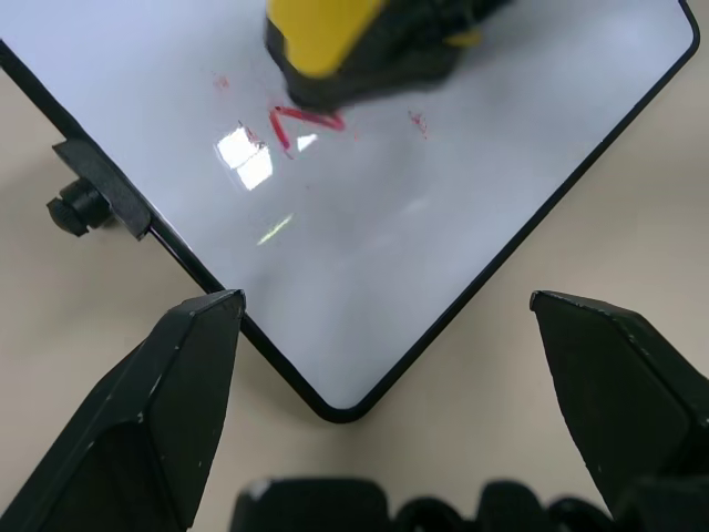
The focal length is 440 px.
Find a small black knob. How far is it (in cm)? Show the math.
Location: (80, 210)
Endpoints: (60, 226), (99, 192)
Size in pixels = √((99 - 60)² + (226 - 192)²) = 52 px
Physical size ≈ 1.4 cm
Distance from the camera = focal length · physical size / size in pixels = 440 · 1.4 / 52 = 11.8 cm
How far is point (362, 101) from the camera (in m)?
0.156
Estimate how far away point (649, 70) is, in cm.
21.3
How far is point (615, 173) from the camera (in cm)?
19.7
